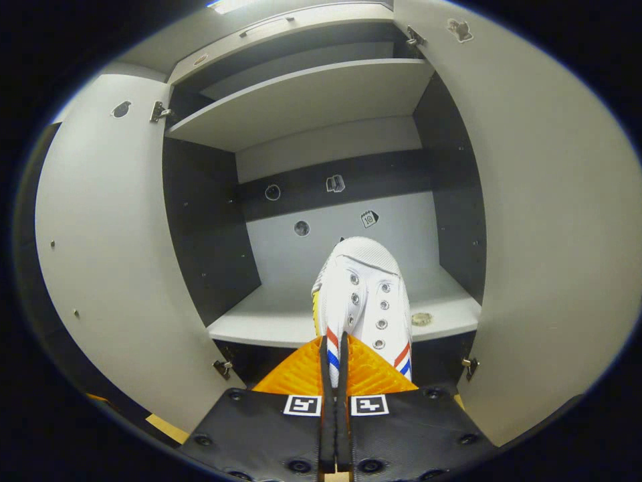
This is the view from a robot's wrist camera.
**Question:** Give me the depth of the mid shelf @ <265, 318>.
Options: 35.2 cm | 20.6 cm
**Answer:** 35.2 cm

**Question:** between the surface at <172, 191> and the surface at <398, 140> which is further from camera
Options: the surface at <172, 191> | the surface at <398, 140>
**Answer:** the surface at <398, 140>

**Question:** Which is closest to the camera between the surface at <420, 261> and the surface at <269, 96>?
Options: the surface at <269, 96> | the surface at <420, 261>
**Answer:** the surface at <269, 96>

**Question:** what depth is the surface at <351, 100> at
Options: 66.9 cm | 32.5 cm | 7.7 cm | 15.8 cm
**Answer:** 32.5 cm

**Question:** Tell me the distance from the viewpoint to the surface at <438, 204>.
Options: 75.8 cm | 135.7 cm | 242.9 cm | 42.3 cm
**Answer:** 42.3 cm

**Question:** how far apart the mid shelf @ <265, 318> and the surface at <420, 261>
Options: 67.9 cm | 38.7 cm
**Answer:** 38.7 cm

